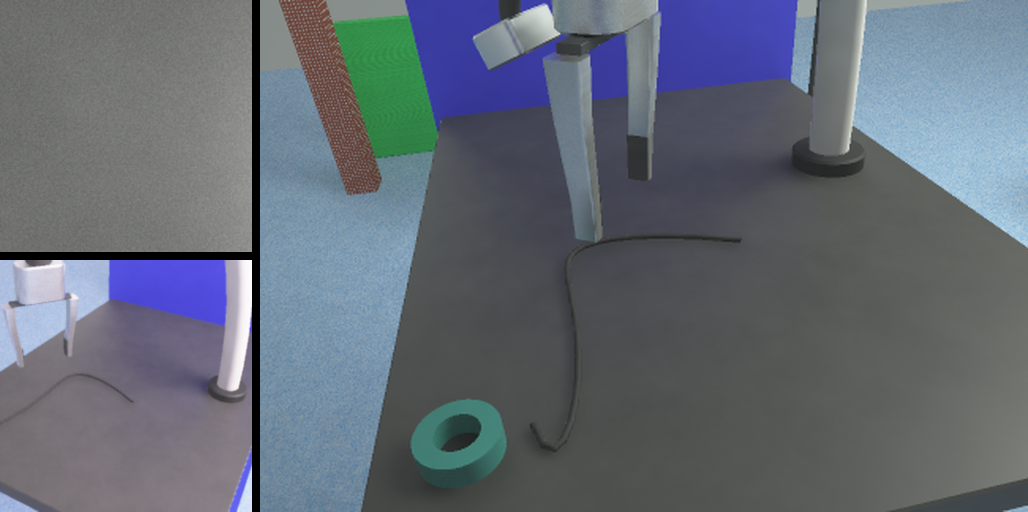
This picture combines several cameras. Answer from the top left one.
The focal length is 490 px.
**Question:** how far away is the spot at pixel (x=0, y=170) from the camera in this shot
Use inches. Roughly is fine.
**Answer:** Approx. 11 inches

**Question:** the depth at the spot at pixel (x=135, y=106)? Use inches. Roughly is fine.
**Answer:** Approx. 10 inches

**Question:** Need to know how much deeper the spot at pixel (x=237, y=245) is than the spot at pixel (x=141, y=33). Use inches. Roughly is fine.
**Answer:** Approx. 2 inches

**Question:** Give me the range from the camera to the spot at pixel (x=239, y=237). Use inches. Roughly is fine.
**Answer:** Approx. 11 inches

**Question:** In the actual world, the spot at pixel (x=0, y=170) is how far from the spot at pixel (x=141, y=33)? Use inches. Roughly is fine.
**Answer:** Approx. 4 inches

**Question:** Camera-to-spot at pixel (x=131, y=0) range? Use inches. Roughly is fine.
**Answer:** Approx. 9 inches

**Question:** How far away does the spot at pixel (x=36, y=100) sit from the point where this was shot? Use inches. Roughly is fine.
**Answer:** Approx. 10 inches

